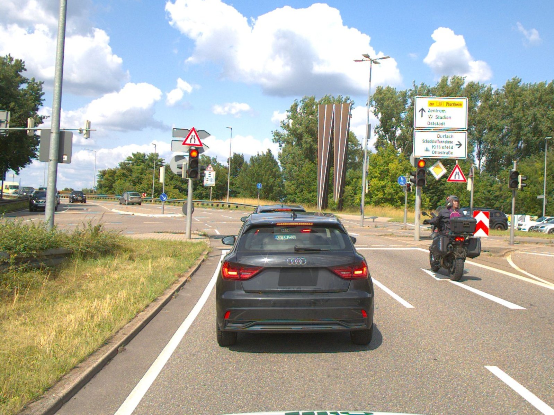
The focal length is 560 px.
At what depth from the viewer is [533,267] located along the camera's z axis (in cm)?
1390

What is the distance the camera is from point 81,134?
38876mm

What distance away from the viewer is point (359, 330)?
5.75 metres

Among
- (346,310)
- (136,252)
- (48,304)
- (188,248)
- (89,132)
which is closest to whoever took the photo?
(346,310)

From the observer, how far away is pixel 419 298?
29.9 ft

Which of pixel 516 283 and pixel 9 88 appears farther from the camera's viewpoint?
pixel 9 88

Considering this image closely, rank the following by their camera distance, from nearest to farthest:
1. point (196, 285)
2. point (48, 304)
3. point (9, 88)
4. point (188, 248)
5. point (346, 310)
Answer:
point (346, 310), point (48, 304), point (196, 285), point (188, 248), point (9, 88)

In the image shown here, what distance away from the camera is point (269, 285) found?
5687 mm

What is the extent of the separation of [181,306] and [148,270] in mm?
2963

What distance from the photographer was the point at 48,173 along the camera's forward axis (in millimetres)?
10915

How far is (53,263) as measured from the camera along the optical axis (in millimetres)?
10155

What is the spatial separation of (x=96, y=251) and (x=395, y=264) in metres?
7.21

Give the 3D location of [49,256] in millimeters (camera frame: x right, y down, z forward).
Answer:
(-4056, 840, 10145)

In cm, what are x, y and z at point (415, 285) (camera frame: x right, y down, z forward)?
(271, 145, 1085)

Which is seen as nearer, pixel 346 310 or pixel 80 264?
pixel 346 310

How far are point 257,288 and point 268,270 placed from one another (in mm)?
212

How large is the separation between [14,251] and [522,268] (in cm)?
1109

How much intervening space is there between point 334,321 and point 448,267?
6954 millimetres

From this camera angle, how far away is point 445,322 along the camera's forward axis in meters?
7.33

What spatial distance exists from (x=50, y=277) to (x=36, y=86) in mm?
51648

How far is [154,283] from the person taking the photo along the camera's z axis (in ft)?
31.2

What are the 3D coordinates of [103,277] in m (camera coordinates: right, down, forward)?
(-3.00, 1.16, 9.81)

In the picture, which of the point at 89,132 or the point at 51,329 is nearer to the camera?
the point at 51,329
